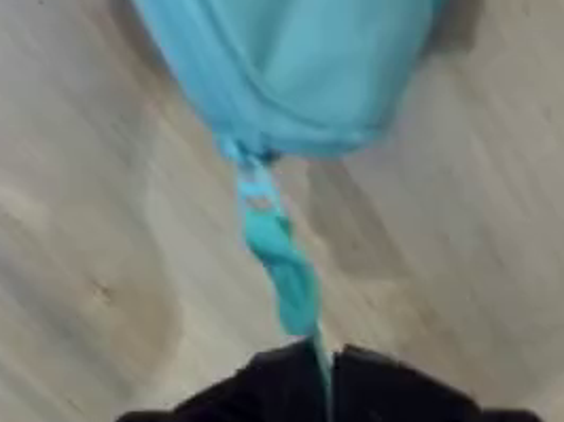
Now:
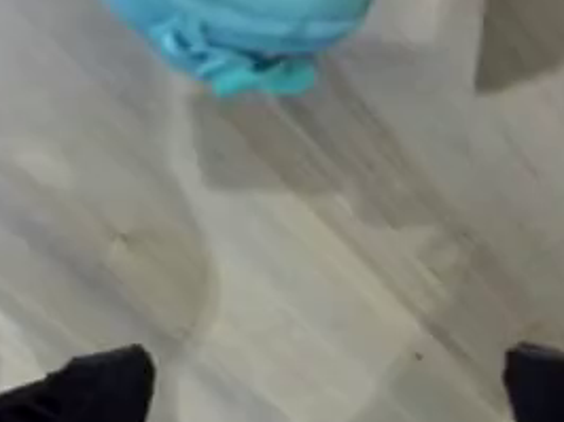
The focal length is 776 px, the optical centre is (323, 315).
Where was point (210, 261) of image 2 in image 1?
[186, 320]
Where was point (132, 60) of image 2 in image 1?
[140, 127]
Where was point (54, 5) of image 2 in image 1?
[71, 69]
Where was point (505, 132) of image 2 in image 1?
[481, 229]
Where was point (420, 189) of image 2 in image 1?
[397, 272]
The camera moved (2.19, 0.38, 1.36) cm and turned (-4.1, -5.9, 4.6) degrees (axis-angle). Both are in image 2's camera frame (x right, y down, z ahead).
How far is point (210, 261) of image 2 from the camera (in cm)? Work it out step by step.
In image 1: (186, 320)
Lens distortion: small
Without the rotation = (186, 320) rotated by (4.1, 5.9, -4.6) degrees = (266, 272)
Disparity in x = 266 - 210 = 56 px
Pixels from centre = 266 - 323 = -57 px
Depth = (focal length × move right - pixels from centre × move ahead) / disparity = (776 × 2.19 - (-57) × 1.36) / 56 = (1699.44 - (-77.52)) / 56 = 1776.96 / 56 = 31.7 cm
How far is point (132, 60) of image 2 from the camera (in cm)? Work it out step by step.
In image 1: (140, 127)
Lens distortion: small
Without the rotation = (140, 127) rotated by (4.1, 5.9, -4.6) degrees = (203, 84)
Disparity in x = 203 - 132 = 71 px
Pixels from centre = 203 - 323 = -120 px
Depth = (focal length × move right - pixels from centre × move ahead) / disparity = (776 × 2.19 - (-120) × 1.36) / 71 = (1699.44 - (-163.2)) / 71 = 1862.64 / 71 = 26.2 cm
